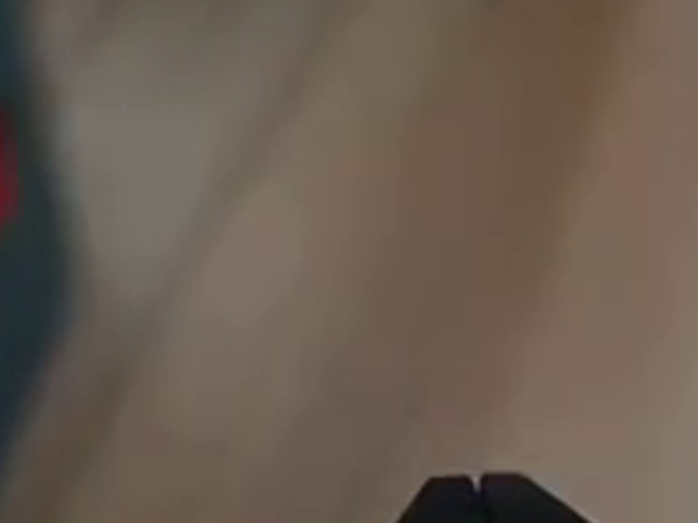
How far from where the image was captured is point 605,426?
0.144 meters

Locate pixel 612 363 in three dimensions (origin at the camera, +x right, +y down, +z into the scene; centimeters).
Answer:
(3.5, 1.4, 15.1)

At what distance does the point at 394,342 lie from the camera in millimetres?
156

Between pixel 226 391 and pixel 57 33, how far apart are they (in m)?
0.089

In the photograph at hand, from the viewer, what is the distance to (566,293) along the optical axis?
159 millimetres

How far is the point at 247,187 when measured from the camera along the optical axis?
17.8cm

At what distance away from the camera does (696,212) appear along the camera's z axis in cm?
16.6

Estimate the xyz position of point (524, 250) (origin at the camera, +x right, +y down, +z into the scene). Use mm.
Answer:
(25, -1, 165)

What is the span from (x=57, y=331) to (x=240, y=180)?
0.123ft

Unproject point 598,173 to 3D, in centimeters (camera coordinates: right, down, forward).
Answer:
(3.8, -1.3, 17.3)

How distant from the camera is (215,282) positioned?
0.546ft

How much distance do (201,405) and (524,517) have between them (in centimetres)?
6.9

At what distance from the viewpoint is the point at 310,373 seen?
154 mm

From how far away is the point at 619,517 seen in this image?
136 millimetres

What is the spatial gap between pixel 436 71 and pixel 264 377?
0.215 feet

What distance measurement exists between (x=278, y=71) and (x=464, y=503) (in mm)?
115

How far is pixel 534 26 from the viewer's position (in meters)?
0.197

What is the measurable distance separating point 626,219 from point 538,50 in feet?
0.131
